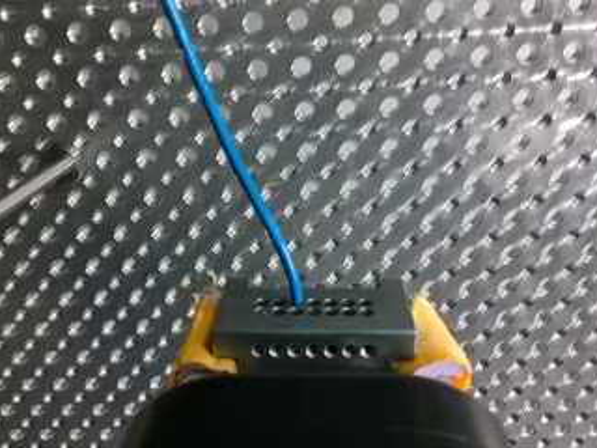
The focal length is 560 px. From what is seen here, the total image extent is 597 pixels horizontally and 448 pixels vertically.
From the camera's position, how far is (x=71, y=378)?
0.34m

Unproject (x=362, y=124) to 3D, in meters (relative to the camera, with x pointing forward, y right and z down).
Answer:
(0.267, 0.030, -0.047)

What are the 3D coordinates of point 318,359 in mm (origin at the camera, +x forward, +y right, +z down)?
(112, 4, 27)

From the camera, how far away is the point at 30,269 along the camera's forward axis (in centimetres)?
31.4

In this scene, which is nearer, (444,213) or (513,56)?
(513,56)

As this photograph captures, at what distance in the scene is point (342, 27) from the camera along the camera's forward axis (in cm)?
25.0

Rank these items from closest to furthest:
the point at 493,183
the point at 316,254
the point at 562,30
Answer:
the point at 562,30, the point at 493,183, the point at 316,254

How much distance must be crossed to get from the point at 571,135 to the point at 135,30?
0.21m

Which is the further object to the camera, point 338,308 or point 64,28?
point 64,28

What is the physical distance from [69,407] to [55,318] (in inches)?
2.73

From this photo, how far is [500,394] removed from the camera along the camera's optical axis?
0.33m

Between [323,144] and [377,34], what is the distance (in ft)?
0.18

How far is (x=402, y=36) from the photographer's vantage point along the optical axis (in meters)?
0.25

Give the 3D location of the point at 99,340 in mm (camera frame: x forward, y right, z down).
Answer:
(332, -117, 69)

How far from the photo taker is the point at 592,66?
25.0 cm

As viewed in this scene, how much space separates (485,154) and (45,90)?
211mm

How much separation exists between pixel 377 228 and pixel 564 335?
0.401ft

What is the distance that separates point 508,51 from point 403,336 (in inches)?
7.27

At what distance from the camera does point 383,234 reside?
289 mm

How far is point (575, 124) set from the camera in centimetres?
26.1

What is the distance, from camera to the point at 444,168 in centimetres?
27.3

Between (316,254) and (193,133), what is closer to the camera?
(193,133)

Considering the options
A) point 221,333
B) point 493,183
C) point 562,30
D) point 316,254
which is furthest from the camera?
point 316,254
